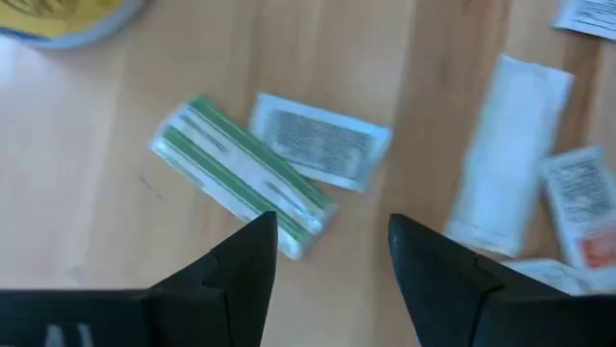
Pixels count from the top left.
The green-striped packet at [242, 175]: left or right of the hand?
Left
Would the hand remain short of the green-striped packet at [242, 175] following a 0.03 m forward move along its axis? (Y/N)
Y
